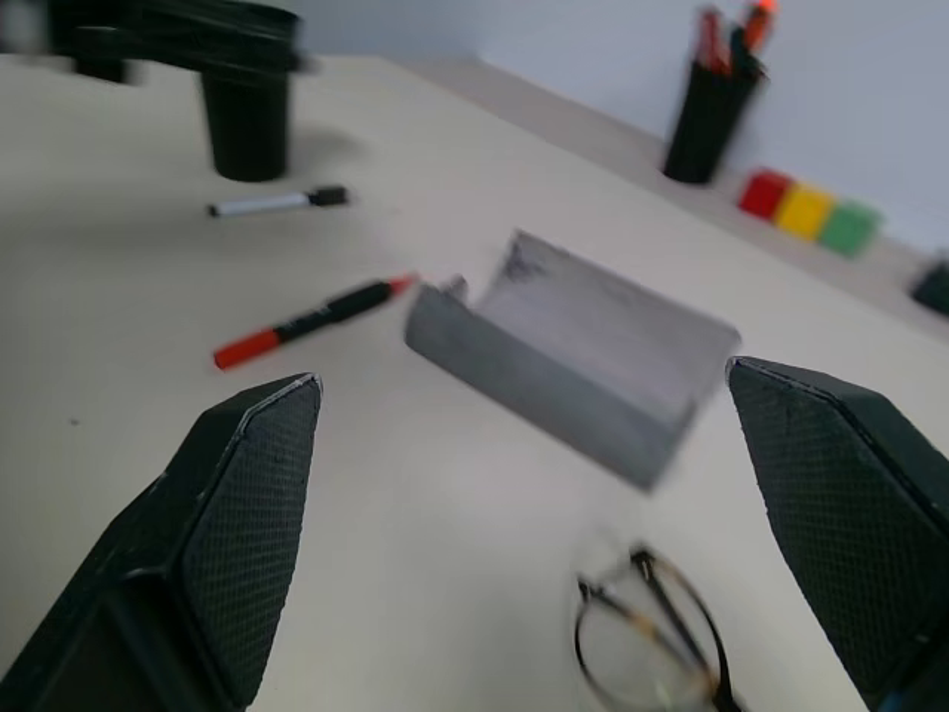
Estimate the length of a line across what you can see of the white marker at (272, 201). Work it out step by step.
Actual size ≈ 10.4 cm
Opposite edges: (207, 208), (349, 194)
Apparent size = √((349 - 207)² + (208 - 194)²) = 143 px
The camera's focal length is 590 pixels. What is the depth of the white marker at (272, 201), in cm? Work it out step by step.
Distance = focal length · actual size / apparent size = 590 · 10.4 / 143 = 42.9 cm
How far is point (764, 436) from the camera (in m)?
0.09
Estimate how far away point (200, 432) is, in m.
0.07
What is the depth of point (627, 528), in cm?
25.4
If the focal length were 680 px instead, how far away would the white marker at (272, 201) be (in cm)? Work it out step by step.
Distance = focal length · actual size / apparent size = 680 · 10.4 / 143 = 49.5 cm
